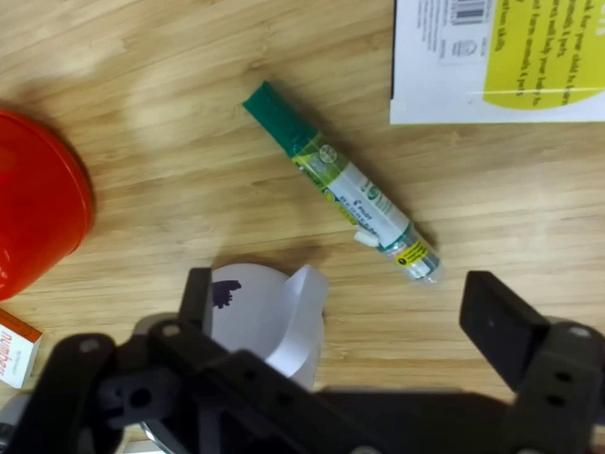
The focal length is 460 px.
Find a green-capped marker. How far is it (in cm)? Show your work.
Pixel: (387, 232)
Edge pixels: (248, 98), (437, 282)
Size in the image = √((437 − 248)² + (282 − 98)²) = 264 px
Real size ≈ 13.7 cm
Distance = focal length × real size / size in the image = 460 × 13.7 / 264 = 23.9 cm
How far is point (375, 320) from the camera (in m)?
0.299
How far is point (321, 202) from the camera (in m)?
0.260
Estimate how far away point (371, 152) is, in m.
0.236
